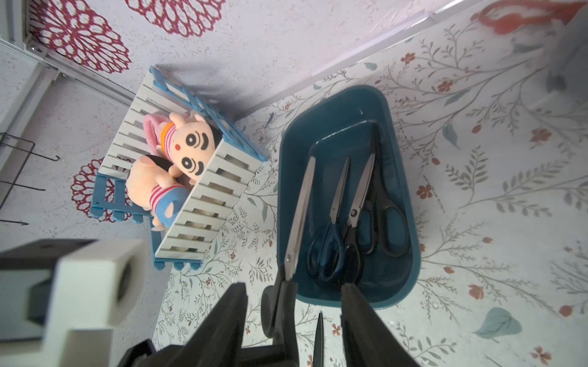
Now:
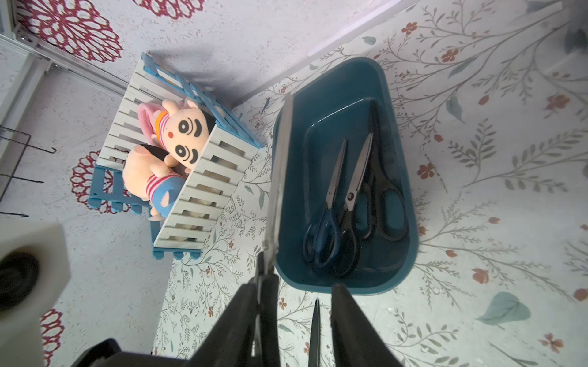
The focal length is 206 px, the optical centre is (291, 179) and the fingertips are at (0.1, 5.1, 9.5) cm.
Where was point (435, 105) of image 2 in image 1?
[432, 131]
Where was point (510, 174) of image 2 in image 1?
[501, 198]
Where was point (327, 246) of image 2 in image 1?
[331, 260]
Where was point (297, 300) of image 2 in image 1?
[300, 313]
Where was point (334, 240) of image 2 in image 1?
[339, 255]
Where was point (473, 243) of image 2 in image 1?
[469, 261]
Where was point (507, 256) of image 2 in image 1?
[500, 274]
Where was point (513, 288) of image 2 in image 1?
[506, 304]
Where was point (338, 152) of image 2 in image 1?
[342, 170]
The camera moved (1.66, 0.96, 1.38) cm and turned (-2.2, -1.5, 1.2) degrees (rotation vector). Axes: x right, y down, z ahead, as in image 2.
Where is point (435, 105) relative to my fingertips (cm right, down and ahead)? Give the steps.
Same point in image 1: (432, 131)
Lens distortion: small, but non-square pixels can throw off triangulation
Depth by eye ≈ 23.9 cm
Right of the camera ≈ 16.8 cm
Down from the camera ≈ -8.0 cm
From the fingertips = (right, down, depth) − fingertips = (16.8, -8.0, 23.9) − (0.1, 5.1, 9.5) = (16.7, -13.1, 14.4) cm
Would closing now pinch that exact spot? no
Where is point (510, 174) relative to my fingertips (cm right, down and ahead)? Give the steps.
Same point in image 1: (501, 198)
Lens distortion: small, but non-square pixels can throw off triangulation
Depth by eye ≈ 18.3 cm
Right of the camera ≈ 19.6 cm
Down from the camera ≈ -0.4 cm
From the fingertips = (right, down, depth) − fingertips = (19.6, -0.4, 18.3) − (0.1, 5.1, 9.5) = (19.5, -5.5, 8.8) cm
Would closing now pinch that exact spot? no
